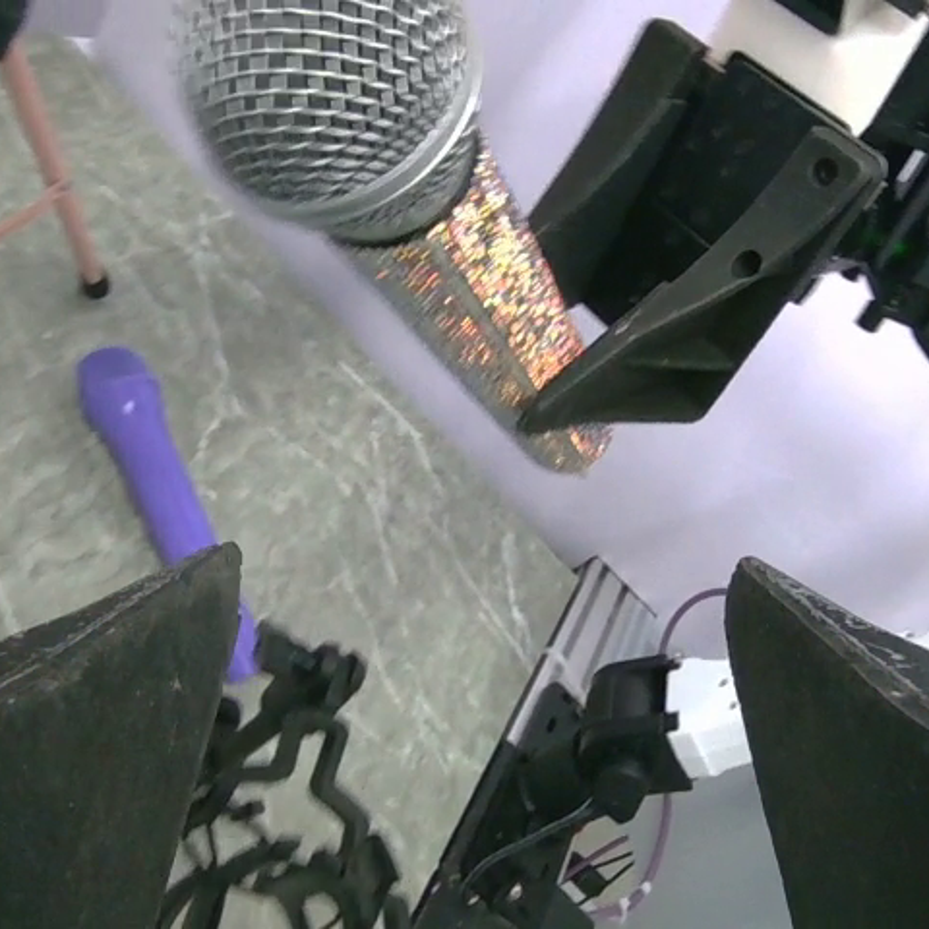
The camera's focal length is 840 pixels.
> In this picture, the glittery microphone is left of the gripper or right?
left
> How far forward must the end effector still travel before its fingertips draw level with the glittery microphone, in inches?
2.2 in
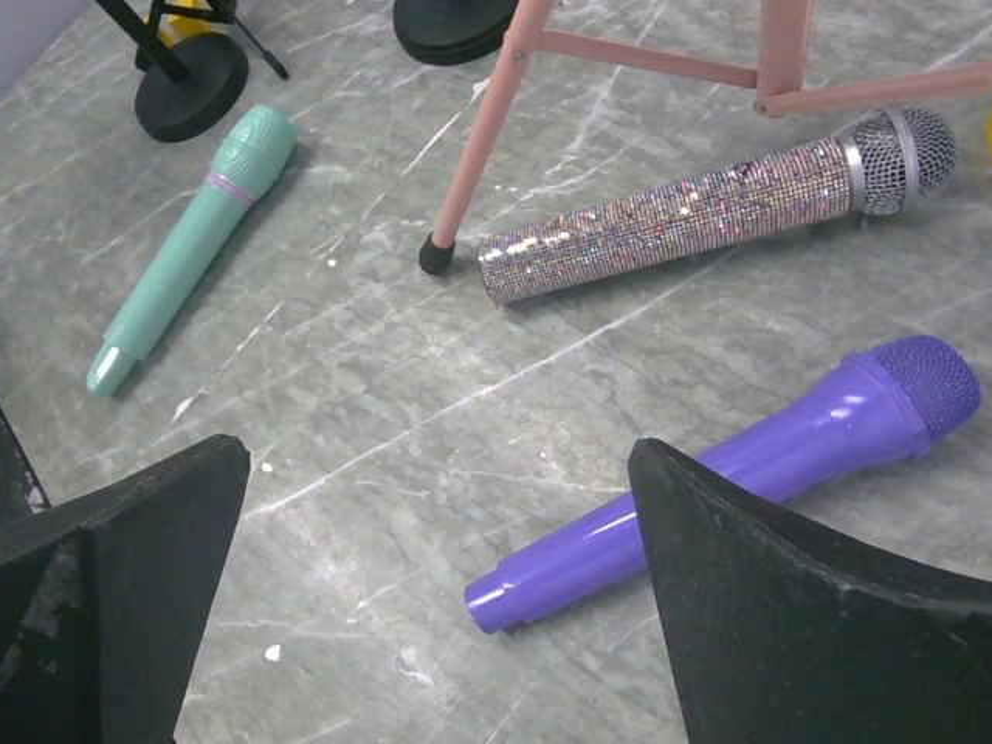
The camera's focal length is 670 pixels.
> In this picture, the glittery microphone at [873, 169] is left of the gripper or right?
right
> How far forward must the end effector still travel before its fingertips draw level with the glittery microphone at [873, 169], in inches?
7.3 in
